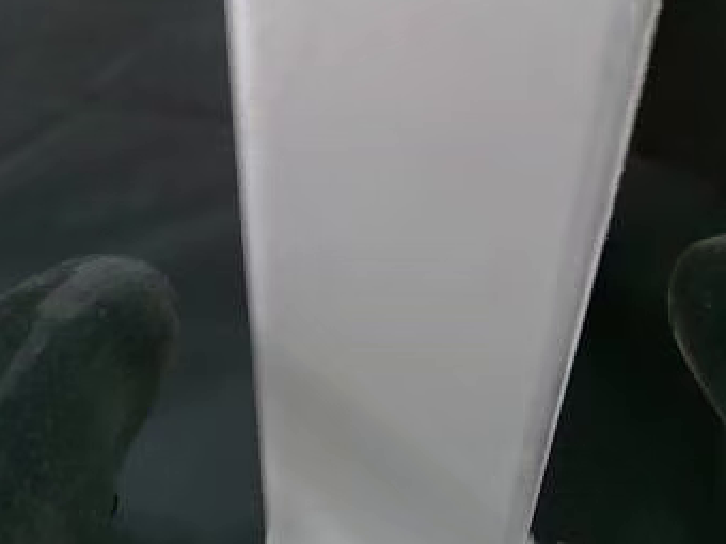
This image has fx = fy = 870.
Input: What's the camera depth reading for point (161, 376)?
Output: 9.4 cm
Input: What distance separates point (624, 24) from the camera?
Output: 6.9 cm
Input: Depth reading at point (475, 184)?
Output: 7.5 cm
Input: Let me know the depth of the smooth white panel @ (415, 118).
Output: 7.2 cm
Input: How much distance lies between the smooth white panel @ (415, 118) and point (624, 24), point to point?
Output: 1.9 cm
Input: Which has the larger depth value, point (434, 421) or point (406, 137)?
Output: Point (434, 421)
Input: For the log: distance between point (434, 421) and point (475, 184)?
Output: 3.3 cm
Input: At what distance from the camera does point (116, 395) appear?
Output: 8.1 cm
